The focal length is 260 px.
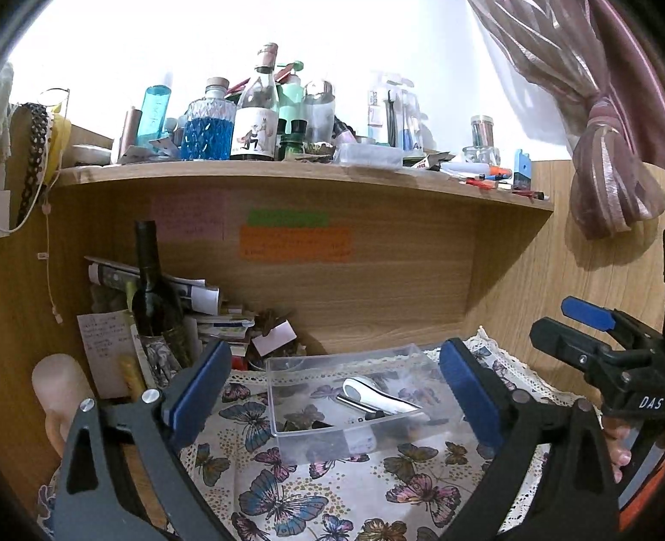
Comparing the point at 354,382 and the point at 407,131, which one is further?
the point at 407,131

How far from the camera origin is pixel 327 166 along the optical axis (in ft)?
0.79

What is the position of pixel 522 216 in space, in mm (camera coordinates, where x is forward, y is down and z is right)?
(412, -106, 378)

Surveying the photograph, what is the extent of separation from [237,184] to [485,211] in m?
0.52

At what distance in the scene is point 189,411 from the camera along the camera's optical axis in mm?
68

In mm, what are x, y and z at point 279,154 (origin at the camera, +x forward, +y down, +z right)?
(286, -138, -64)

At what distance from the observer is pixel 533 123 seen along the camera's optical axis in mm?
376

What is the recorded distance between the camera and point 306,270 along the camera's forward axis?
487 millimetres

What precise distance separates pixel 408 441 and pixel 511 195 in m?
0.38

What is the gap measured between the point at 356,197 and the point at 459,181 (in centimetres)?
22.2

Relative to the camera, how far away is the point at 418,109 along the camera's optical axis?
0.42 m

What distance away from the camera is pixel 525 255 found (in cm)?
41.3

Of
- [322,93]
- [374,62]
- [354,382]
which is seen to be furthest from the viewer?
[374,62]

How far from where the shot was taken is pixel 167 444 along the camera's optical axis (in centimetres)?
4.8

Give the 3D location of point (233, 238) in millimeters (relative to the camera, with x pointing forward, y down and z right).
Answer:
(440, -57, -176)

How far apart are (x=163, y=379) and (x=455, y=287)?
612 millimetres

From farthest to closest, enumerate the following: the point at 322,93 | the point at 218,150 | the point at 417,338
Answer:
the point at 417,338 → the point at 322,93 → the point at 218,150

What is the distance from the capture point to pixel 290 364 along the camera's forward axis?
0.40 metres

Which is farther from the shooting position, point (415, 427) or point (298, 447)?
point (415, 427)

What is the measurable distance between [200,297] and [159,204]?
0.21 meters

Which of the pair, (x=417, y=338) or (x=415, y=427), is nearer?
(x=415, y=427)

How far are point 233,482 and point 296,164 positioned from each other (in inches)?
14.08

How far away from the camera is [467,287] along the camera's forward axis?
1.935ft
